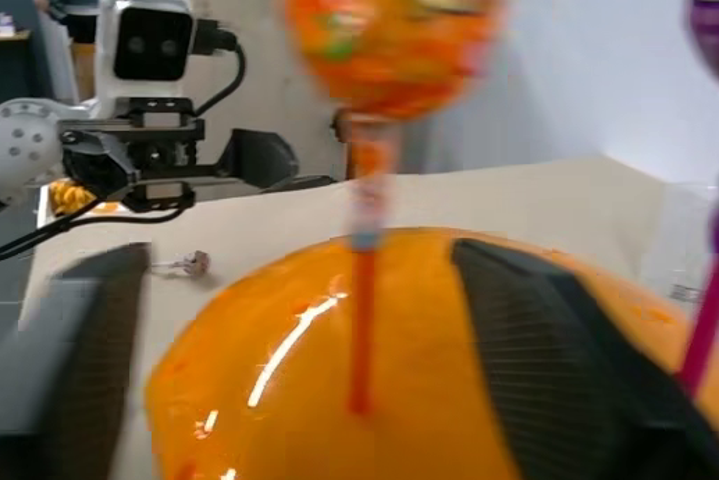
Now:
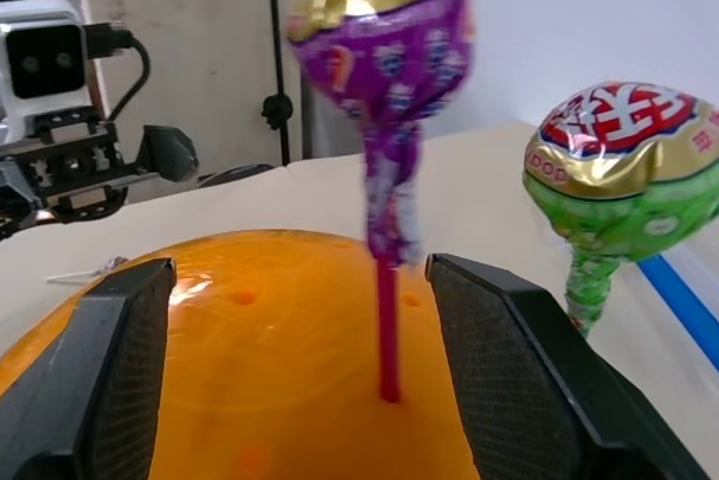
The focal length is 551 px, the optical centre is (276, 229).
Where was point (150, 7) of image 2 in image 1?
[233, 11]
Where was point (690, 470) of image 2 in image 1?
on the gripper
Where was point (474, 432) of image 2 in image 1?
on the gripper
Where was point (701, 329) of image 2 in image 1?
out of view
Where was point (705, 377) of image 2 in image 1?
out of view
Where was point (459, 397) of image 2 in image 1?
on the gripper
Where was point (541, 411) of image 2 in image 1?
on the gripper
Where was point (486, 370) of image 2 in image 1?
on the gripper
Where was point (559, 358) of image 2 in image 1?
on the gripper
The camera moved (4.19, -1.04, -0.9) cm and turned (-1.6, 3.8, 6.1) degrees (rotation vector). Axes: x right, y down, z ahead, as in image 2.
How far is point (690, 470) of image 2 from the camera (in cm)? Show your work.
Match in image 1: it moves with the camera, so can't triangulate
Depth ≈ 5.8 cm
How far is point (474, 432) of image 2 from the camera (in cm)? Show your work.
Match in image 1: it moves with the camera, so can't triangulate
Depth ≈ 8.4 cm
